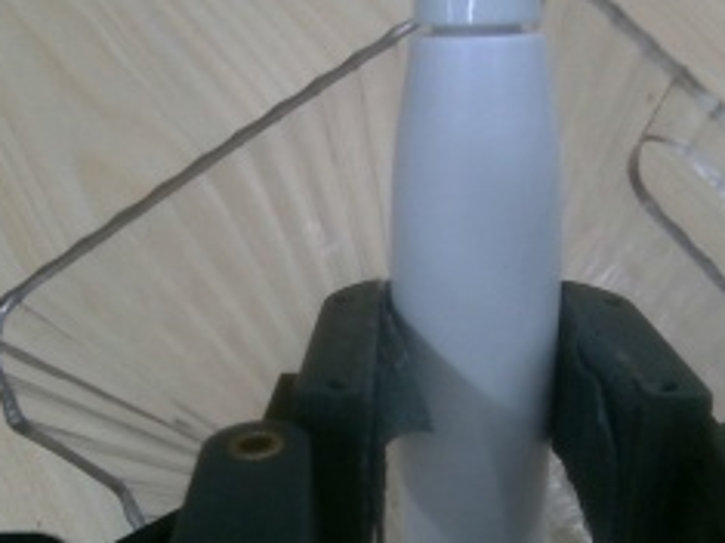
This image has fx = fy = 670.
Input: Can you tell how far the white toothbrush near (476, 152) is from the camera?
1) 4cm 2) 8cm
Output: 2
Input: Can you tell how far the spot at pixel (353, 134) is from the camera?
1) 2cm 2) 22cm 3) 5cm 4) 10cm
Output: 2
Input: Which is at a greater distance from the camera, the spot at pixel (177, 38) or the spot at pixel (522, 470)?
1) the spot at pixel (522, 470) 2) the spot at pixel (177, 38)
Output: 2
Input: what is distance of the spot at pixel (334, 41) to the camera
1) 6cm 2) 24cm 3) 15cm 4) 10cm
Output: 2
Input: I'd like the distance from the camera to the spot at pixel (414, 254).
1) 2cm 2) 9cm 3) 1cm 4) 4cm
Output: 2
